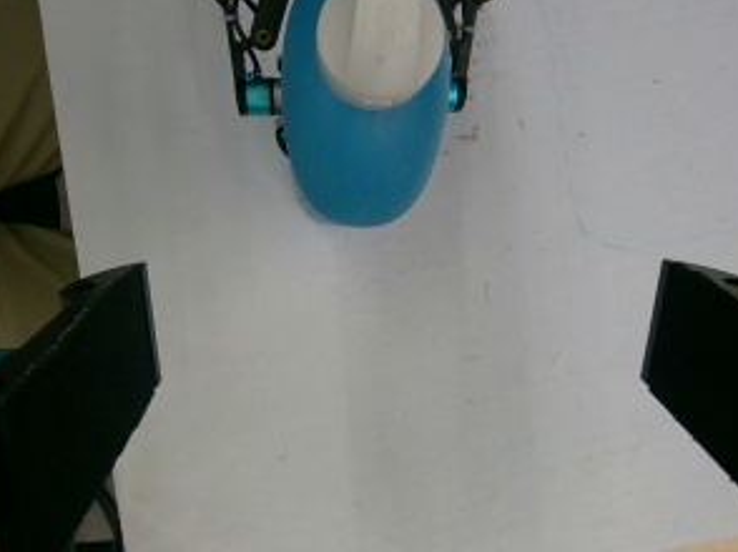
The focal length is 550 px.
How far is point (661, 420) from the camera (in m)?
0.341
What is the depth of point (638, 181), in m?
0.342
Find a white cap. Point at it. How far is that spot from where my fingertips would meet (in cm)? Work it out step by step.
Where the fingertips would meet: pixel (383, 281), depth ≈ 11.2 cm
White cap: pixel (380, 31), depth ≈ 13.1 cm
Ahead = object depth − fingertip depth = 13.1 − 11.2 = 1.9 cm
Right of the fingertips ≈ 0.1 cm
Down from the fingertips ≈ -5.9 cm
Straight-line distance = √(ahead² + right² + down²) = √(1.9² + 0.1² + (-5.9)²) = 6.2 cm
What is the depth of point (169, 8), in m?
0.322
